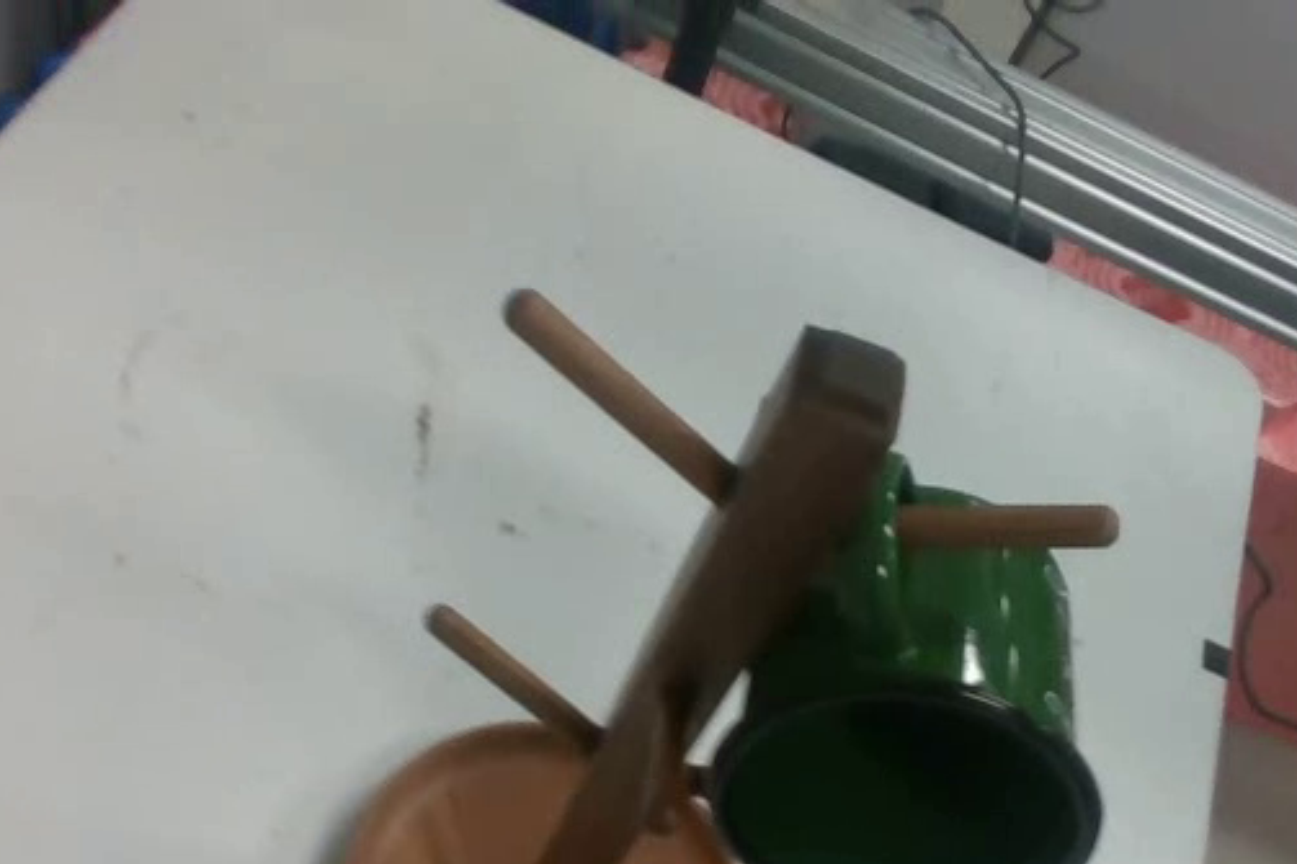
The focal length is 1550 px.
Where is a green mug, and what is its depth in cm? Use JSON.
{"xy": [903, 785], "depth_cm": 40.5}
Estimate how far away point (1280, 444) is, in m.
1.229
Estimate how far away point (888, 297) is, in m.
0.794
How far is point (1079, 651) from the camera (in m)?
0.711
